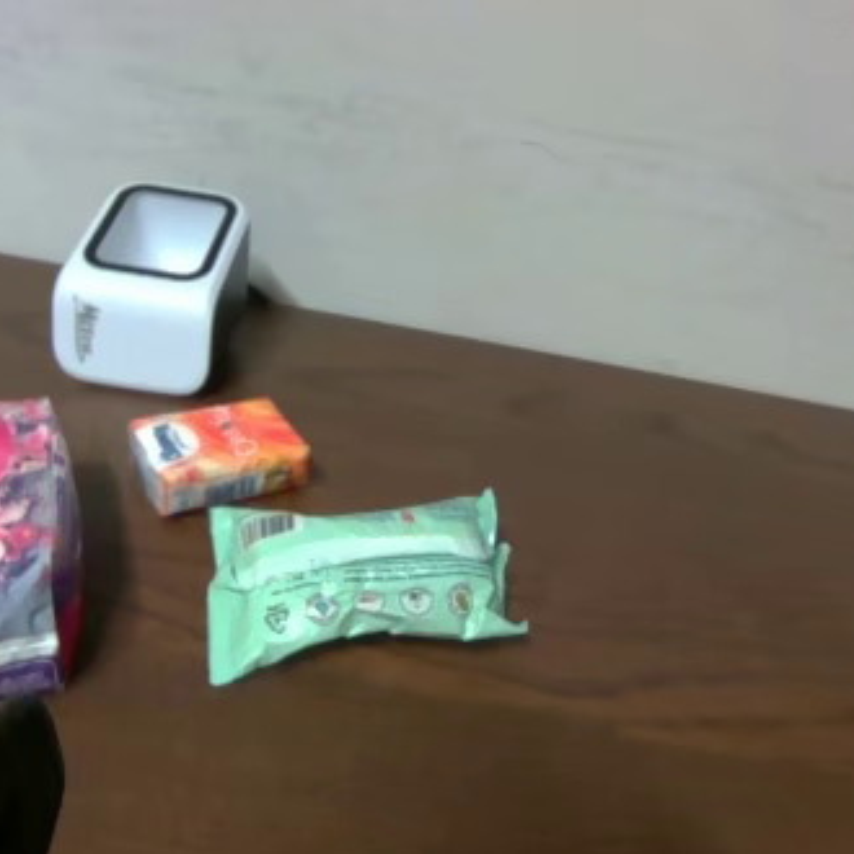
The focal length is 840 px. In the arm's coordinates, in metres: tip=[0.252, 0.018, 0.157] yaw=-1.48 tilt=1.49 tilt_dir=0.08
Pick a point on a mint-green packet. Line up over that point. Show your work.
Mint-green packet: at (337, 578)
Going straight down, the gripper lands: below the picture
Offset right in the picture ~ -0.037 m
Offset up in the picture ~ 0.193 m
Picture right, in the arm's axes = (cos(yaw), sin(yaw)) = (cos(-1.48), sin(-1.48)) = (0.091, -0.996)
Picture up, in the arm's axes = (-sin(yaw), cos(yaw)) = (0.996, 0.091)
Move = offset right * picture right + offset up * picture up = -0.037 * (0.091, -0.996) + 0.193 * (0.996, 0.091) = (0.189, 0.054) m
New position = tip + move = (0.252, 0.018) + (0.189, 0.054) = (0.441, 0.072) m
Distance to move = sqrt(0.189**2 + 0.054**2) = 0.197 m
Lined up already (within 0.02 m)? 0.197 >= 0.02, so no
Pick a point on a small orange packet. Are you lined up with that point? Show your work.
Small orange packet: at (223, 454)
Going straight down, the gripper lands: below the picture
Offset right in the picture ~ -0.102 m
Offset up in the picture ~ 0.277 m
Picture right, in the arm's axes = (cos(yaw), sin(yaw)) = (cos(-1.48), sin(-1.48)) = (0.091, -0.996)
Picture up, in the arm's axes = (-sin(yaw), cos(yaw)) = (0.996, 0.091)
Move = offset right * picture right + offset up * picture up = -0.102 * (0.091, -0.996) + 0.277 * (0.996, 0.091) = (0.267, 0.127) m
New position = tip + move = (0.252, 0.018) + (0.267, 0.127) = (0.519, 0.145) m
Distance to move = sqrt(0.267**2 + 0.127**2) = 0.296 m
Lined up (within 0.02 m)? 0.296 >= 0.02, so no
